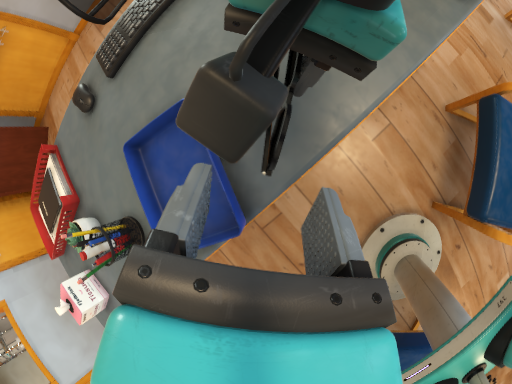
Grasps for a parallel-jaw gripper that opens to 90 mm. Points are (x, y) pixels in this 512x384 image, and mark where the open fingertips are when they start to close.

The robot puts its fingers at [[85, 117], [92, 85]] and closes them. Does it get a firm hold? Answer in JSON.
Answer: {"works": true}

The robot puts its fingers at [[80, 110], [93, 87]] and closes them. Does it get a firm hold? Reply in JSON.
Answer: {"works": true}

